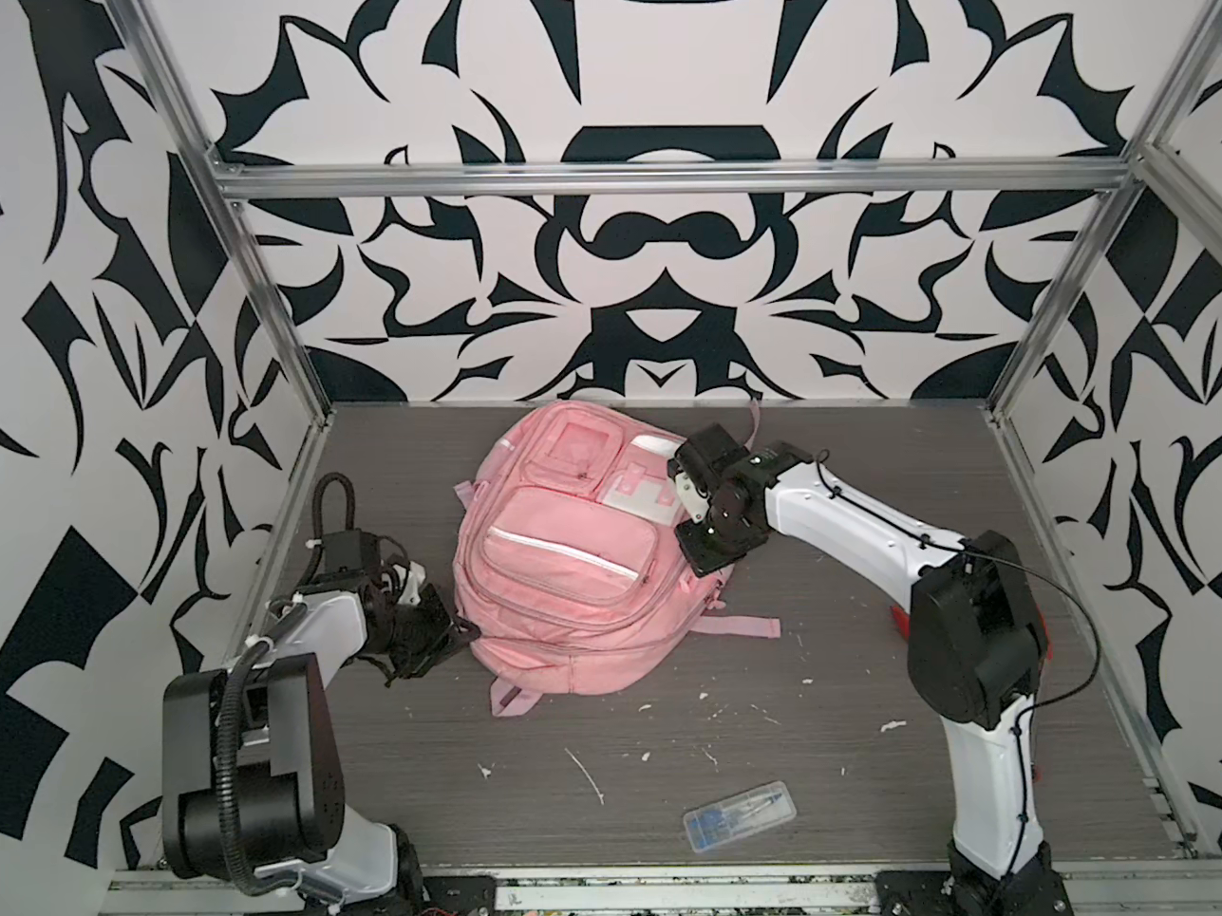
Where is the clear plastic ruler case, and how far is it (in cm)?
(707, 827), 79.9 cm
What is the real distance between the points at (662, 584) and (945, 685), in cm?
41.7
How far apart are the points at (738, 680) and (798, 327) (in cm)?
58.5
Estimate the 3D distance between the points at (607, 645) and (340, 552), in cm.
32.5
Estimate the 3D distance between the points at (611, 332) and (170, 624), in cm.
74.2
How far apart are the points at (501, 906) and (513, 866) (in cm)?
3.9
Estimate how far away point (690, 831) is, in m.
0.801
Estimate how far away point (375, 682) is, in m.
0.751
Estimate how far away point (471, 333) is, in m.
1.183
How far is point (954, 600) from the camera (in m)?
0.529
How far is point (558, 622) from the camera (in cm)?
88.7
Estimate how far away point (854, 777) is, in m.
0.848
